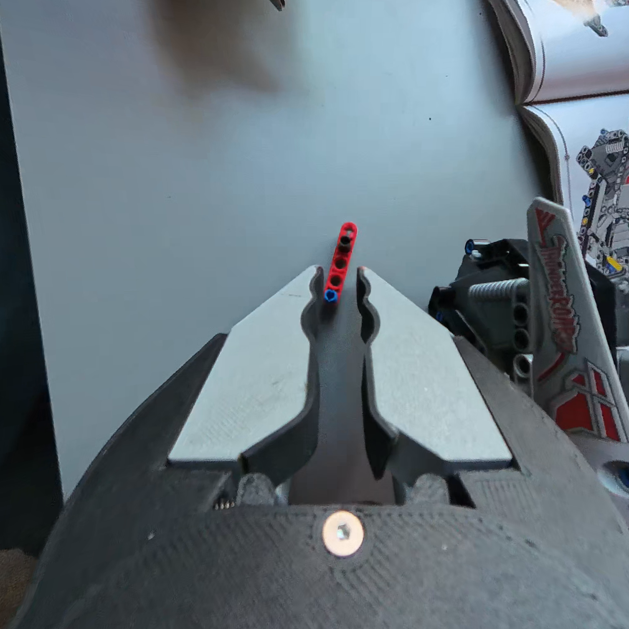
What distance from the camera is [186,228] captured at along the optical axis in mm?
149

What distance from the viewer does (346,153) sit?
0.162m

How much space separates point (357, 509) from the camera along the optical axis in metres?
0.054

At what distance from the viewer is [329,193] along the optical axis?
159mm

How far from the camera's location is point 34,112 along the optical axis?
0.473 feet

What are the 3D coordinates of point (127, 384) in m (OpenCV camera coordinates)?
(-0.073, 0.027, 0.141)

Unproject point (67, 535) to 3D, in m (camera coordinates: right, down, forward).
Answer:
(-0.038, 0.034, 0.058)

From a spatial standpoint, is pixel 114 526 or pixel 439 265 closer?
pixel 114 526

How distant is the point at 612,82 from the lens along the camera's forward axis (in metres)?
0.176

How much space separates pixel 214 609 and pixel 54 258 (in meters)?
0.144

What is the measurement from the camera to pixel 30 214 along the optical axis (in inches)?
5.55

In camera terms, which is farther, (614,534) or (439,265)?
(439,265)

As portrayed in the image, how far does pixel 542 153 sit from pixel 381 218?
4.22 inches

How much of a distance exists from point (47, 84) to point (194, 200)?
0.074 metres

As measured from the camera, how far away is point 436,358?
86 mm

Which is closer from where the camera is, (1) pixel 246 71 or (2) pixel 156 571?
(2) pixel 156 571

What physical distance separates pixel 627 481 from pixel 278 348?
0.308ft

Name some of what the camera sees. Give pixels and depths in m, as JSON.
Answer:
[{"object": "small red beam", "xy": [341, 262], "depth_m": 0.150}, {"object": "grey table", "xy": [178, 161], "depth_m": 0.151}]
